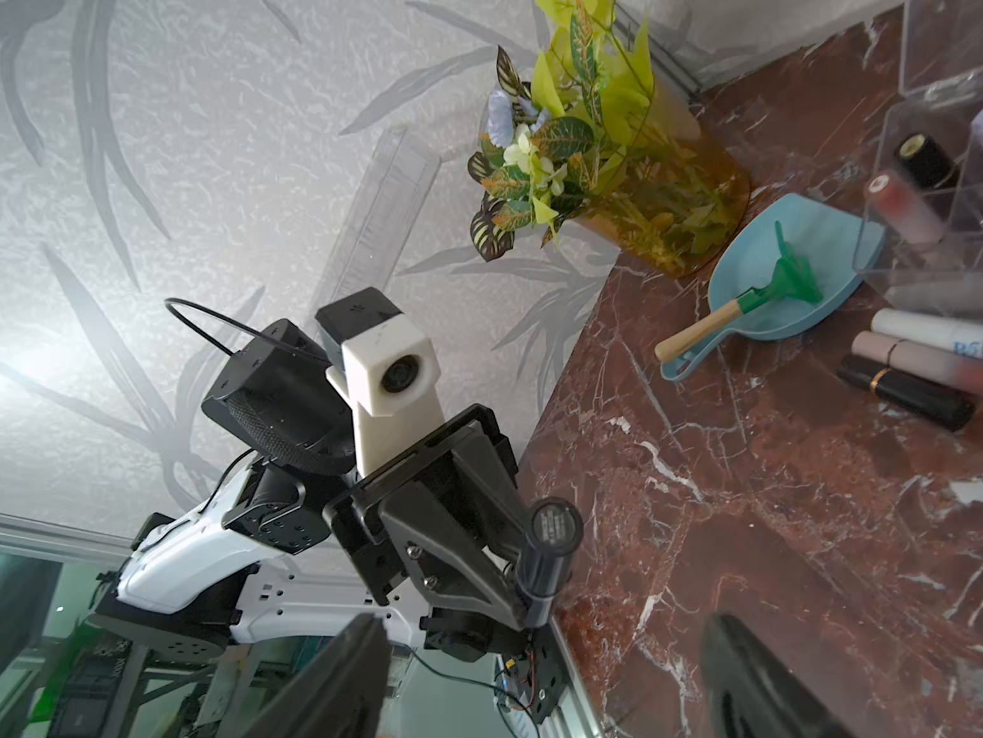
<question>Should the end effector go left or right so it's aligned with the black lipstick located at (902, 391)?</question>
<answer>Right.</answer>
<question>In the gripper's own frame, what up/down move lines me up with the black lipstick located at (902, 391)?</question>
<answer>Down 1.7 in.</answer>
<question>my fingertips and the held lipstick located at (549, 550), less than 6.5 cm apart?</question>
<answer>Yes.</answer>
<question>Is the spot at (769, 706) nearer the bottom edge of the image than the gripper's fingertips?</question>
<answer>Yes.</answer>
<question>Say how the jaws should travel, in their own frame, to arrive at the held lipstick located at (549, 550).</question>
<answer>Right 0.1 in, down 0.8 in and forward 1.6 in.</answer>
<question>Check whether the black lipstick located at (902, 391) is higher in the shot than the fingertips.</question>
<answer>Yes.</answer>
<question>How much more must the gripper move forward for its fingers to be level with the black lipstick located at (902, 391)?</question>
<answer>Around 7.5 in.</answer>
